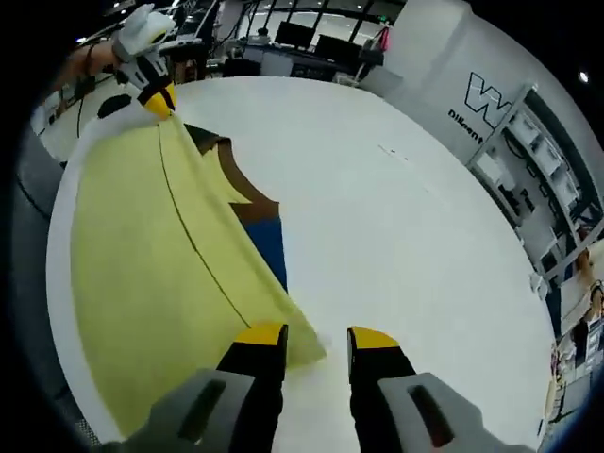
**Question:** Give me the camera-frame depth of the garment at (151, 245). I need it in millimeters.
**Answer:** 117

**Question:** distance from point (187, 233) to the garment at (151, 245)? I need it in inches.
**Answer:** 1.3

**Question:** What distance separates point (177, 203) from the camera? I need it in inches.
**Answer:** 5.7

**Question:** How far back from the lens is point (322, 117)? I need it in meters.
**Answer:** 0.348

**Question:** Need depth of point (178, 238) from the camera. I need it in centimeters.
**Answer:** 13.0

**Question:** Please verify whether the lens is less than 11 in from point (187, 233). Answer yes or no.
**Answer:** yes

